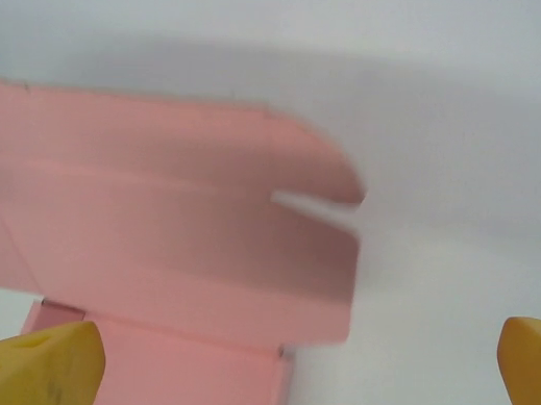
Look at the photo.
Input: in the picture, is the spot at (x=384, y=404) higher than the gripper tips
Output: no
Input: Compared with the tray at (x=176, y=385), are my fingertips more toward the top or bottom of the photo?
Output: top
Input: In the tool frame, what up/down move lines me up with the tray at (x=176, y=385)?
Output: down: 5.7 in
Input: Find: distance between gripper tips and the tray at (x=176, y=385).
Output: about 7.5 in
